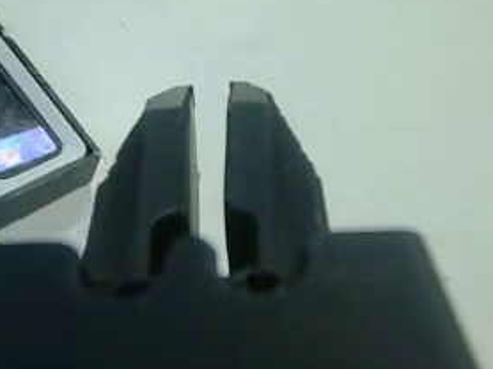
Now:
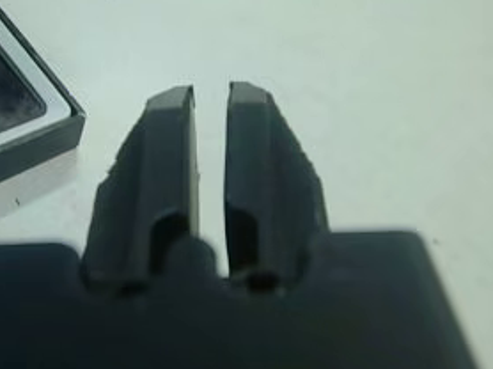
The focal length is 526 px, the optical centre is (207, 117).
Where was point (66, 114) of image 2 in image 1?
[82, 153]
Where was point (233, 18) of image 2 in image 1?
[240, 41]
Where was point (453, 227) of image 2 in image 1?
[458, 257]
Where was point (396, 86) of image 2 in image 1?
[401, 109]
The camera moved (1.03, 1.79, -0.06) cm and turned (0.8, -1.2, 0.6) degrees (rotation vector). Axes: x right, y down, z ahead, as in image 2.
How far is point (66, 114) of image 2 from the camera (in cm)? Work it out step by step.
Match in image 1: (82, 153)
Lens distortion: small
Corrected for the turn = (82, 153) rotated by (-0.8, 1.2, -0.6) degrees = (94, 161)
Shift in y = 161 - 114 = 47 px
Pixels from centre = 161 - 117 = 44 px
Depth = (focal length · move down - pixels from centre · move ahead) / shift = (526 · 1.79 - 44 · (-0.06)) / 47 = (941.54 - (-2.64)) / 47 = 944.18 / 47 = 20.1 cm
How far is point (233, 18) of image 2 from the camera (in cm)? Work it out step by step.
Match in image 1: (240, 41)
Lens distortion: small
Corrected for the turn = (240, 41) rotated by (-0.8, 1.2, -0.6) degrees = (250, 48)
Shift in y = 48 - 18 = 30 px
Pixels from centre = 48 - 117 = -69 px
Depth = (focal length · move down - pixels from centre · move ahead) / shift = (526 · 1.79 - (-69) · (-0.06)) / 30 = (941.54 - 4.14) / 30 = 937.4 / 30 = 31.2 cm
